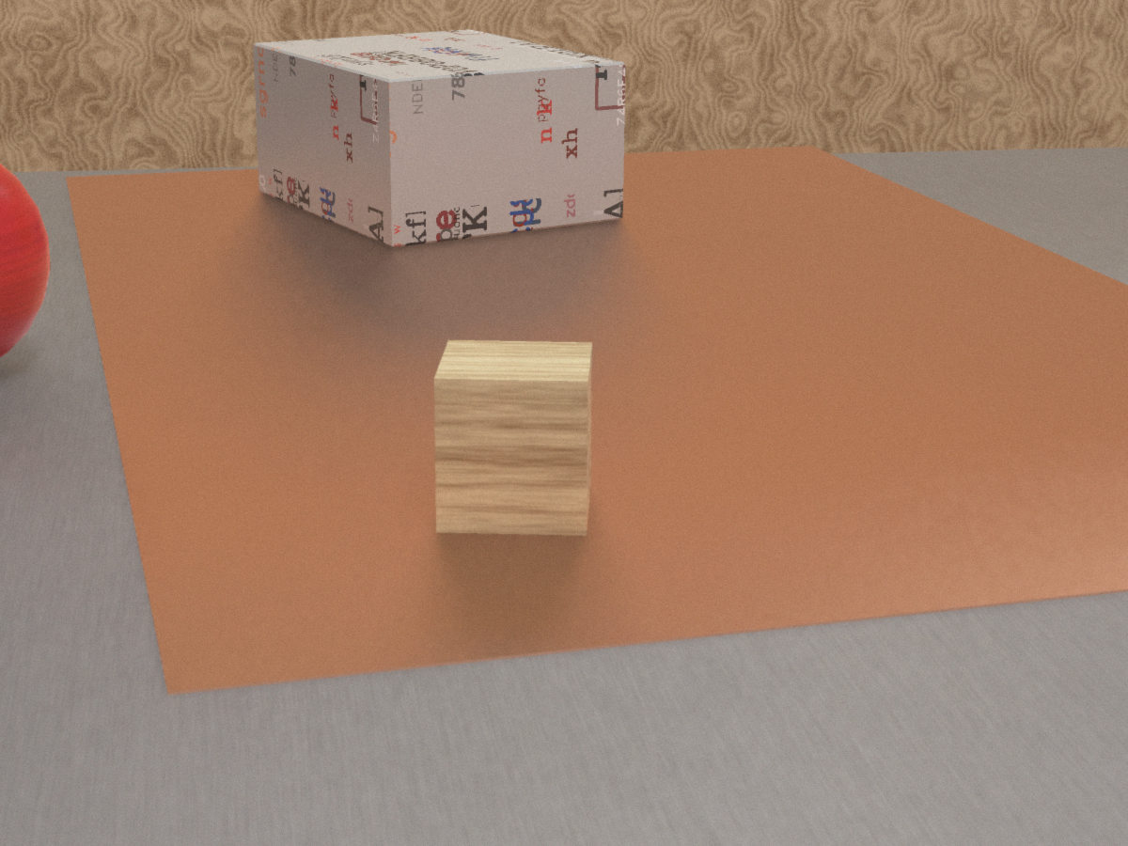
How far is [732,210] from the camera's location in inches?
28.41

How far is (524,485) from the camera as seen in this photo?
0.40 m

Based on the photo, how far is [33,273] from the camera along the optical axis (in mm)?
500

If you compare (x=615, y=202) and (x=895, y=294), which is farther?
(x=615, y=202)

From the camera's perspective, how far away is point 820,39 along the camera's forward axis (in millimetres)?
987

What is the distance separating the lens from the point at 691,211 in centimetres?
71.8

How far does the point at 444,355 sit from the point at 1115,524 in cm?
14.5

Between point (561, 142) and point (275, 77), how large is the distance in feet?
0.37

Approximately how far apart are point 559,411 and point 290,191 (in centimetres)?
34.7

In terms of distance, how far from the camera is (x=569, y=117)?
68.1 centimetres

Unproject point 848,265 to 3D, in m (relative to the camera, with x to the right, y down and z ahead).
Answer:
(0.092, -0.051, 0.639)

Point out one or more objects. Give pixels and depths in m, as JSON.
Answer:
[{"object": "block", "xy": [513, 437], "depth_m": 0.401}]

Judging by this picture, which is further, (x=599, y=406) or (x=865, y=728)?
(x=599, y=406)

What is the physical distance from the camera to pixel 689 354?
537 millimetres

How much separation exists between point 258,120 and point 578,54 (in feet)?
0.41

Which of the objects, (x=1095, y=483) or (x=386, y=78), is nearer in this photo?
(x=1095, y=483)

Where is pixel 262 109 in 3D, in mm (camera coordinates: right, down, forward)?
(-111, -116, 732)

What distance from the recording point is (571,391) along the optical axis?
39.8 cm
